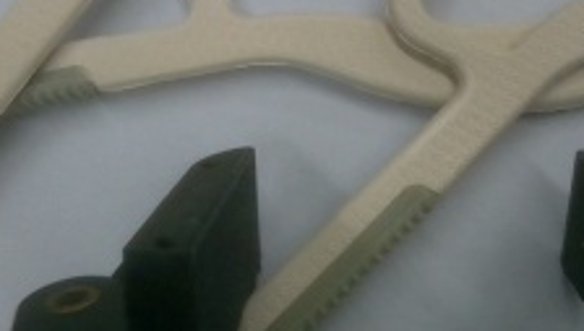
Need to know the nearer one: the point at <126, 301> or the point at <501, 212>.
[A] the point at <501, 212> [B] the point at <126, 301>
[B]

From the camera, how far is the point at <178, 173>?
[A] 11.3 cm [B] 7.5 cm [C] 17.1 cm
[A]

Give me the range from the camera to the point at <314, 50>.
[A] 10.8 cm [B] 19.0 cm
[A]

Let me know the depth of the point at <342, 69>.
[A] 7.0 cm [B] 10.7 cm
[B]

How far is the point at <311, 32> from where the picture was taken?
[A] 7.5 cm [B] 5.2 cm [C] 10.9 cm
[C]

Depth to the point at <397, 147>, please.
[A] 10.9 cm [B] 18.4 cm
[A]

